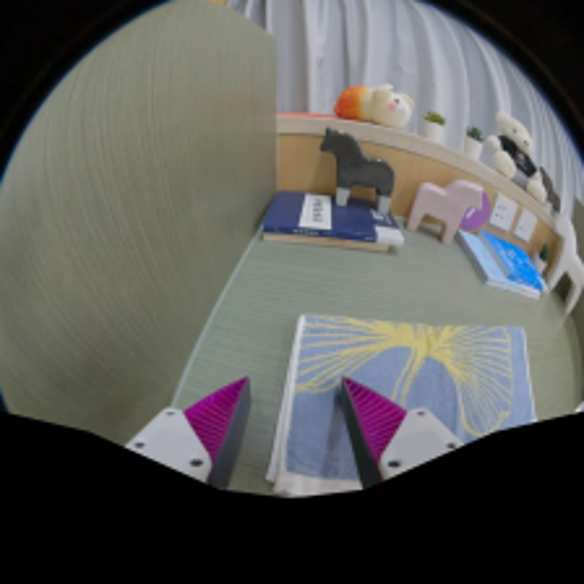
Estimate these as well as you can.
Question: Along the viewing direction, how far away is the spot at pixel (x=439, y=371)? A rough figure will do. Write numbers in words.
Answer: Nineteen centimetres

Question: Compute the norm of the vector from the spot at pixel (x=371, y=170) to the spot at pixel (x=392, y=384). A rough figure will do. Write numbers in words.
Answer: Thirty-four centimetres

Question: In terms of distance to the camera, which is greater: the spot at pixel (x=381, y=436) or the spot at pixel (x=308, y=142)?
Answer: The spot at pixel (x=308, y=142)

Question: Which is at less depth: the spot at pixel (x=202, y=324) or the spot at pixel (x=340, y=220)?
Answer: The spot at pixel (x=202, y=324)

